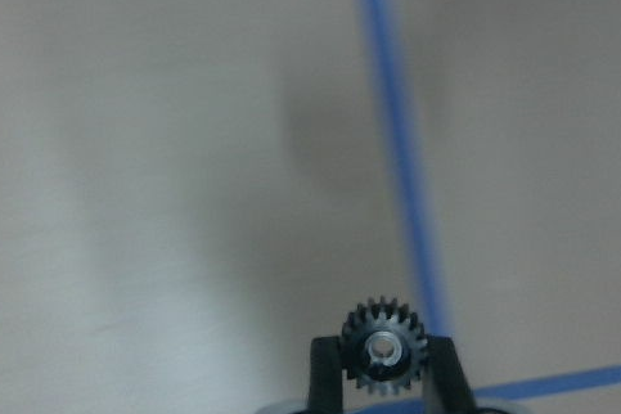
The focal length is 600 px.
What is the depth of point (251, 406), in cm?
28.7
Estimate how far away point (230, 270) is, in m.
0.272
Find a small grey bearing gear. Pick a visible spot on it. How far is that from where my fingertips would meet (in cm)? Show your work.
Where the fingertips would meet: pixel (381, 374), depth ≈ 16.0 cm
Small grey bearing gear: pixel (385, 337), depth ≈ 14.9 cm
Ahead = object depth - fingertip depth = 14.9 - 16.0 = -1.1 cm
Right of the fingertips ≈ 0.0 cm
Down from the fingertips ≈ -1.3 cm
Distance = sqrt(ahead^2 + right^2 + down^2) = sqrt((-1.1)^2 + 0.0^2 + (-1.3)^2) = 1.7 cm
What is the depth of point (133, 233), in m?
0.266
